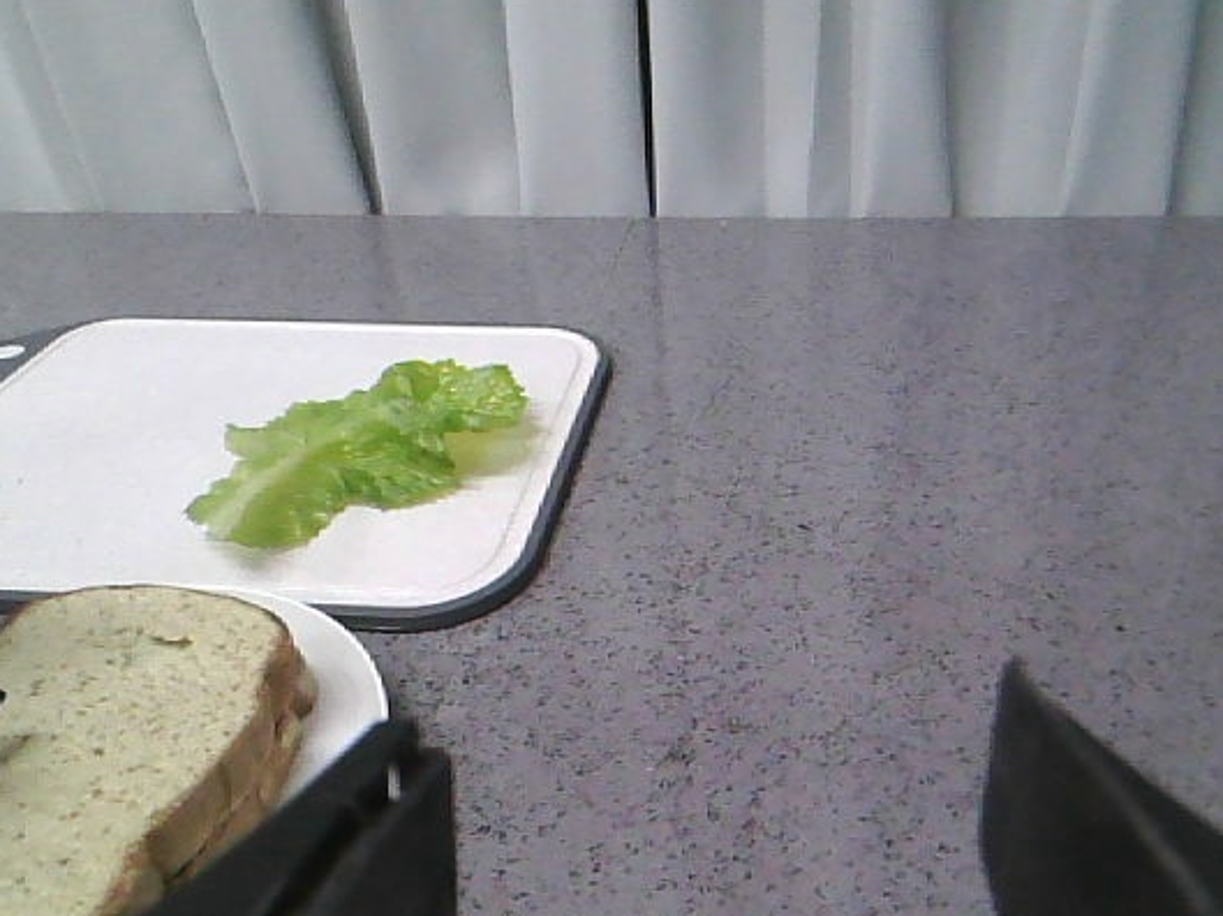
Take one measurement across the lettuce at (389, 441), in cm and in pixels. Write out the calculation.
True size ≈ 15.1 cm
Opposite edges: (187, 517), (523, 391)
Apparent size = √((523 - 187)² + (517 - 391)²) = 359 px
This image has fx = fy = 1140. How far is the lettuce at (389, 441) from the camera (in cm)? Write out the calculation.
Depth = focal length · true size / apparent size = 1140 · 15.1 / 359 = 47.9 cm
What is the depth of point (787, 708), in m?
0.384
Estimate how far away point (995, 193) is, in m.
0.754
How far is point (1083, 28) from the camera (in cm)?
68.9
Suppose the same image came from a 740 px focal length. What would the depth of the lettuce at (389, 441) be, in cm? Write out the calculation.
Depth = focal length · true size / apparent size = 740 · 15.1 / 359 = 31.1 cm
